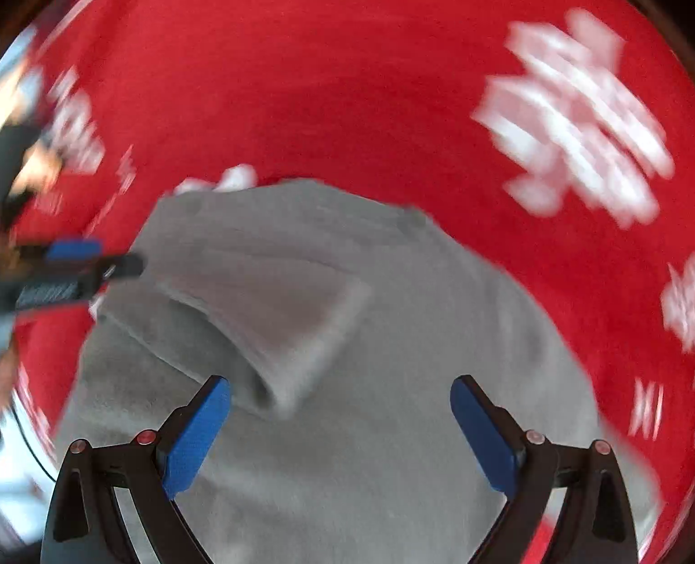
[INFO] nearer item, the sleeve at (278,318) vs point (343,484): point (343,484)
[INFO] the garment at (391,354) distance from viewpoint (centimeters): 21.3
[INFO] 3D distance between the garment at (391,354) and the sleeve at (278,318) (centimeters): 9.4
